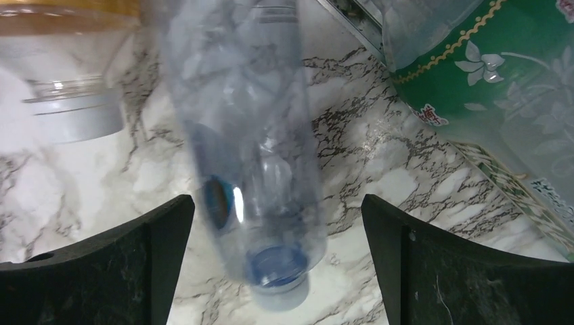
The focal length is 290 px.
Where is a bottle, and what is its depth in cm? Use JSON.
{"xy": [230, 40], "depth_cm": 14.4}
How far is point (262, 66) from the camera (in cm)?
14.8
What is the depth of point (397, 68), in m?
0.121
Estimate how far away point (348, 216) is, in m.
0.174
